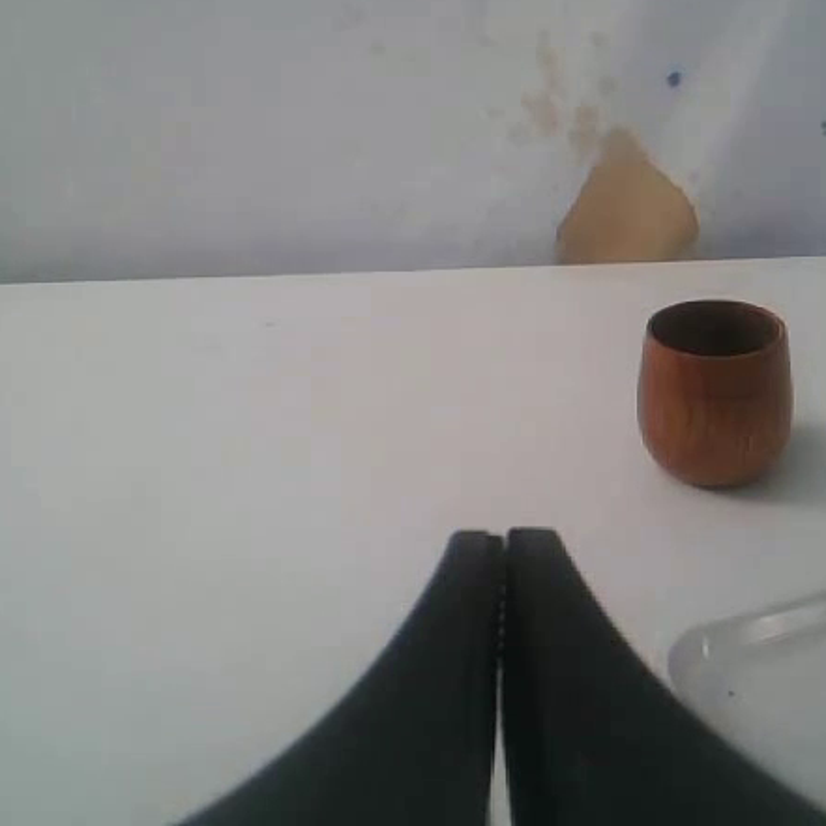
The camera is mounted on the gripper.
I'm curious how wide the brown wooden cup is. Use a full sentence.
In reality, the brown wooden cup is 0.068 m wide.
